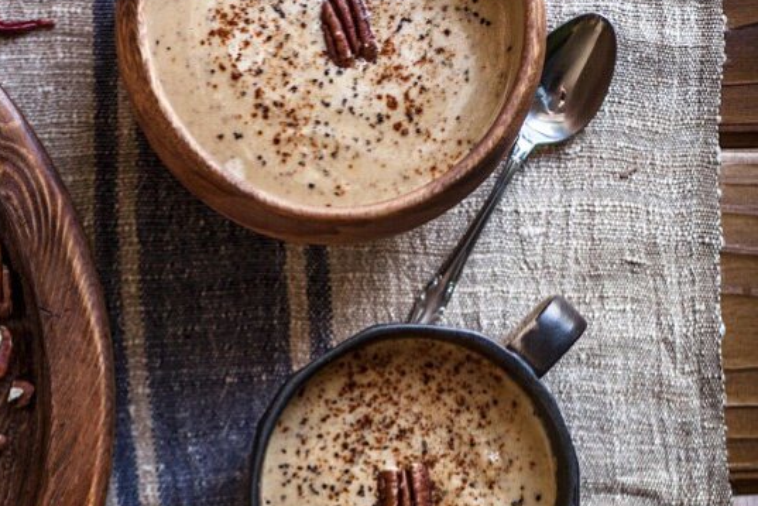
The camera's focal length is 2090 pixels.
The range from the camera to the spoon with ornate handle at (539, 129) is 73.2 centimeters.
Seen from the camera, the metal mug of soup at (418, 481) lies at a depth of 69.3 centimeters.
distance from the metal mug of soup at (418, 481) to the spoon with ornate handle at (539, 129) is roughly 13.6 centimeters
